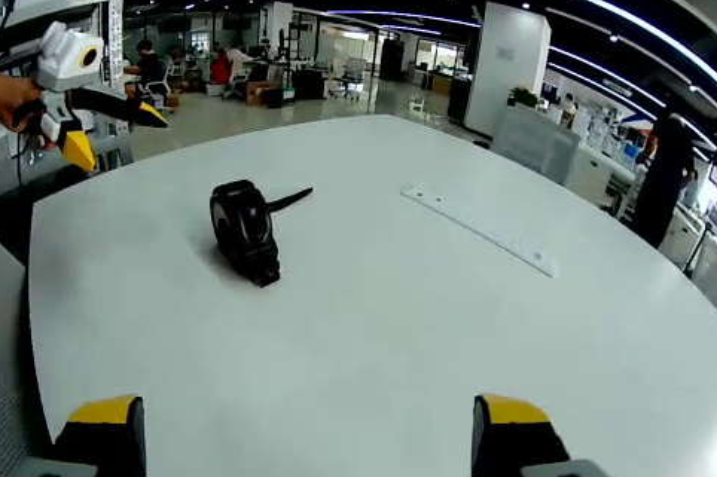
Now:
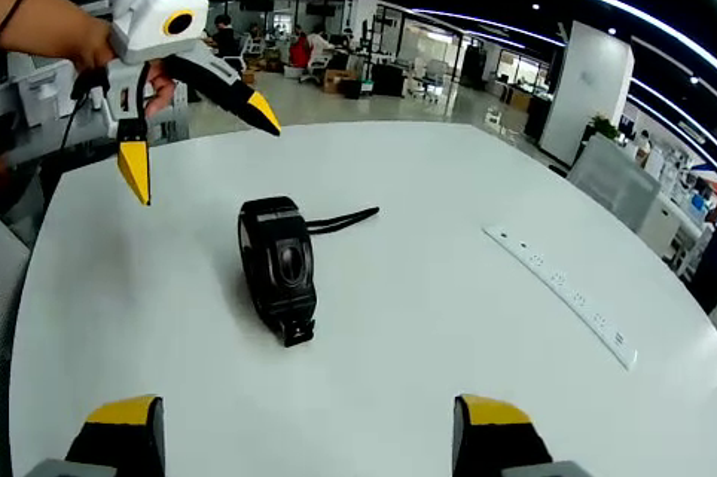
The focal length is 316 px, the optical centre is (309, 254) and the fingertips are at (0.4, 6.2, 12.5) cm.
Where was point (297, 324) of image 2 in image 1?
[267, 268]
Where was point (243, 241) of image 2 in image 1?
[216, 215]
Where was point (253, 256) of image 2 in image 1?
[227, 223]
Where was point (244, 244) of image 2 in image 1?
[218, 217]
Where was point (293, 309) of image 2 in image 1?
[263, 256]
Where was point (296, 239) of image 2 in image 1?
[258, 205]
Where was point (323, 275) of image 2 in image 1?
[279, 237]
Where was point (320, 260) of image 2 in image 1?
[276, 225]
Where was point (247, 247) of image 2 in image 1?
[221, 218]
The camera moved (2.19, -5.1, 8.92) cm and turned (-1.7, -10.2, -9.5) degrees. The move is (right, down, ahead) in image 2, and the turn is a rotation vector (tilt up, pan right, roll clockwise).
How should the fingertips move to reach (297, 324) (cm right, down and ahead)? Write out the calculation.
Same point in image 1: (267, 268)
Lens distortion: small
With the camera's turn undone = (267, 268) rotated by (1.7, 10.2, 9.5) degrees = (322, 256)
Shift in y = 256 − 324 = -68 px
Pixels from centre = 256 − 254 = 2 px
Depth = (focal length × move down − pixels from centre × move ahead) ÷ shift = (316 × (-5.1) − 2 × 8.92) ÷ (-68) = (-1611.6 − 17.84) ÷ (-68) = -1629.44 ÷ (-68) = 24.0 cm
Right of the camera = (x − centre x) × depth ÷ focal length = (297 − 309) × 24.0 ÷ 316 = -0.9 cm
Down from the camera = (y − centre y) × depth ÷ focal length = (324 − 254) × 24.0 ÷ 316 = 5.3 cm
From the fingertips = (right, down, depth) − fingertips = (-0.9, 5.3, 24.0) − (0.4, 6.2, 12.5) = (-1.3, -0.9, 11.5) cm
Between the fingers? no
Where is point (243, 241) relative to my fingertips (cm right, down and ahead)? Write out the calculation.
Same point in image 1: (216, 215)
Lens distortion: small
With the camera's turn undone = (216, 215) rotated by (1.7, 10.2, 9.5) degrees = (282, 197)
Shift in y = 197 − 241 = -44 px
Pixels from centre = 197 − 254 = -57 px
Depth = (focal length × move down − pixels from centre × move ahead) ÷ shift = (316 × (-5.1) − (-57) × 8.92) ÷ (-44) = (-1611.6 − (-508.44)) ÷ (-44) = -1103.16 ÷ (-44) = 25.1 cm
Right of the camera ≈ -5.4 cm
Down from the camera ≈ -1.0 cm
From the fingertips = (right, down, depth) − fingertips = (-5.4, -1.0, 25.1) − (0.4, 6.2, 12.5) = (-5.8, -7.2, 12.6) cm
Between the fingers? no
